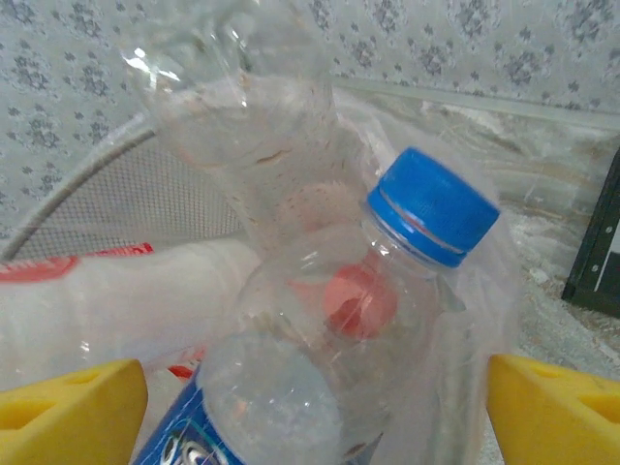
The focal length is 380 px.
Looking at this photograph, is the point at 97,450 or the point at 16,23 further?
the point at 16,23

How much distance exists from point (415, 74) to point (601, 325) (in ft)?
1.329

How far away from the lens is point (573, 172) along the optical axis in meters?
0.403

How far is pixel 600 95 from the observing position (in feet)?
1.406

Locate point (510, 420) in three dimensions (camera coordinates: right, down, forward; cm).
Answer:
(4.4, 4.2, 8.3)

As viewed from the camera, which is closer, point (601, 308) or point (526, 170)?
point (601, 308)

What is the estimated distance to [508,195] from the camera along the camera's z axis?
419 mm

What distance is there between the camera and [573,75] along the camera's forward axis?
427mm

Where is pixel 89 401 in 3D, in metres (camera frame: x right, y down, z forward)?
(-0.043, 0.033, 0.072)

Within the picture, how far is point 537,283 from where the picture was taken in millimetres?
363

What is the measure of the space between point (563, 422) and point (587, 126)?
18.64 inches

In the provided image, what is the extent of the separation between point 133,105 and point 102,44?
10.4 centimetres

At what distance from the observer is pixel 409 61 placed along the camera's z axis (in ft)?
1.792

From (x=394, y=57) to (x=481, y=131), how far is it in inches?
7.03

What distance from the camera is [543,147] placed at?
0.430 meters

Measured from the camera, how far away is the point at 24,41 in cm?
52.9

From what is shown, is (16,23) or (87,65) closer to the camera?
(16,23)
